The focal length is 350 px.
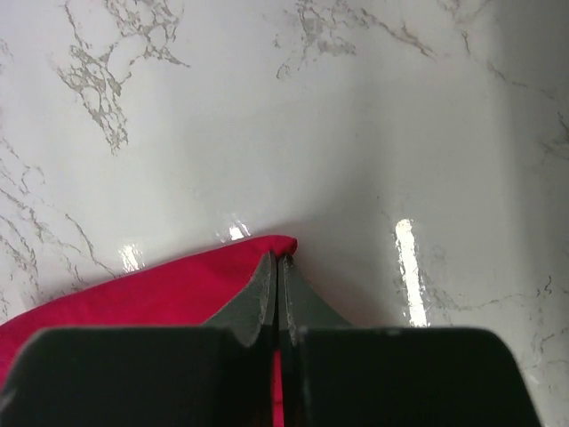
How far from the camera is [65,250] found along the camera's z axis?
0.610ft

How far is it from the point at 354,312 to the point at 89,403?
140 millimetres

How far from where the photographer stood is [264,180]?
15.5cm

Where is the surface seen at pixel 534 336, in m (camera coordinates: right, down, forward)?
(0.105, 0.051, 0.143)

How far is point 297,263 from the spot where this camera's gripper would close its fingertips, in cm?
1.4

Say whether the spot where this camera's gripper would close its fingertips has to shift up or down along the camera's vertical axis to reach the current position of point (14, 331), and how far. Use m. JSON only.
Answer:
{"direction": "down", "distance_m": 0.045}

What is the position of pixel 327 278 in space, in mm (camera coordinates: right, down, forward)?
(20, 29, 158)

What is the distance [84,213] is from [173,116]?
0.07m

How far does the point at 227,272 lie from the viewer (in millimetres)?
164

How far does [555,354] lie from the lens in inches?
5.63

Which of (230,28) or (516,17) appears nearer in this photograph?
(516,17)

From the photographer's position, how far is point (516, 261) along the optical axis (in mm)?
139

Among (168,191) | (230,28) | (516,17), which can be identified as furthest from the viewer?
(168,191)

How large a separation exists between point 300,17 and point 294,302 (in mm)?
113

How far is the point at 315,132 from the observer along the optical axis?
147mm

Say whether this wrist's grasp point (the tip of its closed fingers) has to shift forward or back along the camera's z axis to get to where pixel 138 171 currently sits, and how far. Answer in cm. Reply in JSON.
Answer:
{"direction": "forward", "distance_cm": 1.9}

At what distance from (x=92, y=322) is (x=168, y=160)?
98mm

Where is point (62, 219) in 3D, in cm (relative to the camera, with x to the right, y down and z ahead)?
(-11.7, 0.3, 18.2)

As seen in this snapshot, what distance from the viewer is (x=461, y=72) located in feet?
0.43

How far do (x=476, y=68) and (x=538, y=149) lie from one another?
3.8 centimetres

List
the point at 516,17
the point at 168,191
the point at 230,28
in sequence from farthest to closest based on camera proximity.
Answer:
the point at 168,191 → the point at 230,28 → the point at 516,17

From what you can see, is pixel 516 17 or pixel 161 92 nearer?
pixel 516 17

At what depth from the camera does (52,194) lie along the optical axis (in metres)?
0.18

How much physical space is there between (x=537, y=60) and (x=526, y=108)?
0.054 feet

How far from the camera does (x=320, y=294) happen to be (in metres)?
0.16

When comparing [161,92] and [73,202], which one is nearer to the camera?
[161,92]

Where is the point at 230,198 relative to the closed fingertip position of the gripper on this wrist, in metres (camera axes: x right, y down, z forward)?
(-0.022, -0.028, 0.011)
